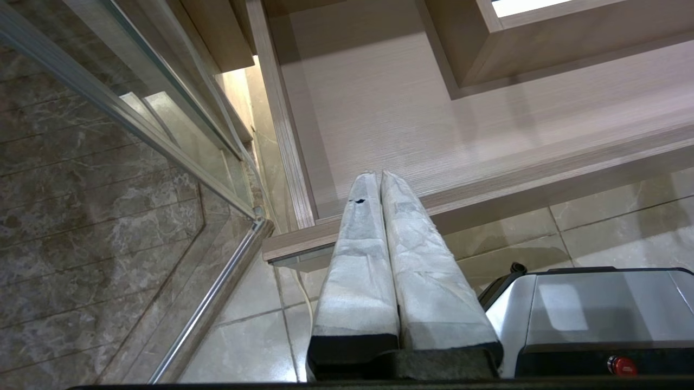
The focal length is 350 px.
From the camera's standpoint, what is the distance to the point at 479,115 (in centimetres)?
49.7

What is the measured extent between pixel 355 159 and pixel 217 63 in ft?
0.90

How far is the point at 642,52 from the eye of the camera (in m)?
0.52

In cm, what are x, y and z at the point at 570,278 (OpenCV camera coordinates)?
(28.9, 9.9, 45.5)

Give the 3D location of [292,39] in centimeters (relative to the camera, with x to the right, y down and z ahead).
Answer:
(-7.9, -24.0, 52.5)

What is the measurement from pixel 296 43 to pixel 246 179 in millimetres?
284

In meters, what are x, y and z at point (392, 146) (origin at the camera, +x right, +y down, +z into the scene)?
(0.063, -0.075, 0.486)

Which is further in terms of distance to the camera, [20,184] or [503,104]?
[20,184]

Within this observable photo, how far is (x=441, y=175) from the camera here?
476 millimetres

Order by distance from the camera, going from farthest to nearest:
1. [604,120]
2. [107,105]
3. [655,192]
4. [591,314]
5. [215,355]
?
1. [655,192]
2. [215,355]
3. [604,120]
4. [591,314]
5. [107,105]

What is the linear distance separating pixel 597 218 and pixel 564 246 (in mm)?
92

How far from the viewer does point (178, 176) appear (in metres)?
0.71

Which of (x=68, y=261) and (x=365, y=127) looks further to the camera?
(x=68, y=261)

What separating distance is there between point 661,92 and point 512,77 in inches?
8.46

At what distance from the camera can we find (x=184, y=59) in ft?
1.49

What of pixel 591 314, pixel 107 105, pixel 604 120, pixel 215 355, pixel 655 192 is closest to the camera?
pixel 107 105

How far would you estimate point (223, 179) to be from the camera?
0.53 metres

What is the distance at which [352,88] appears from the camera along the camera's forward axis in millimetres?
506

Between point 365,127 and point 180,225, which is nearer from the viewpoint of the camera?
point 365,127

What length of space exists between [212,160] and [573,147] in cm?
50.5

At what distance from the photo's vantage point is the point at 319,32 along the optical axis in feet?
1.73

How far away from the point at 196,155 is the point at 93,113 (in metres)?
0.49

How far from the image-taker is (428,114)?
1.628 feet
